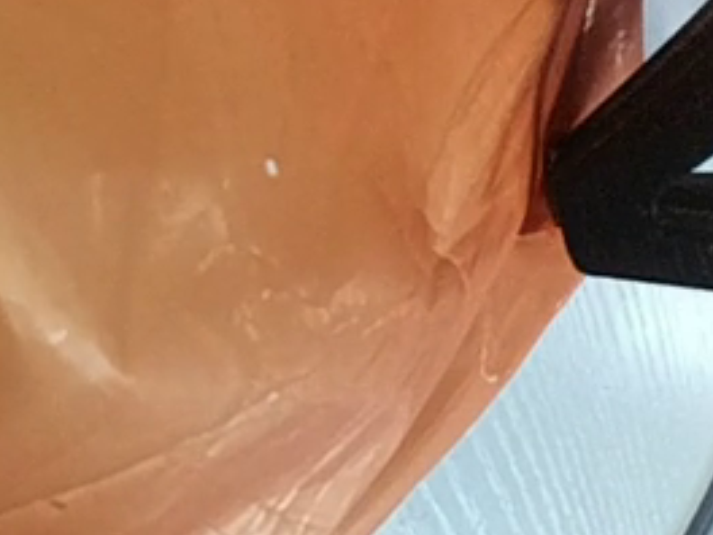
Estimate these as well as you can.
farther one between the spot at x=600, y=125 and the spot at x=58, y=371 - the spot at x=600, y=125
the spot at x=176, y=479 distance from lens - 9.5 centimeters
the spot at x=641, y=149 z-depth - 12.6 centimeters
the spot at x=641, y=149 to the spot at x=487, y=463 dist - 5.6 centimeters
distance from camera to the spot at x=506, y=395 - 15.1 centimeters
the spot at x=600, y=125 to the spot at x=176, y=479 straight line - 7.8 centimeters
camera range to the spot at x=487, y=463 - 15.0 centimeters
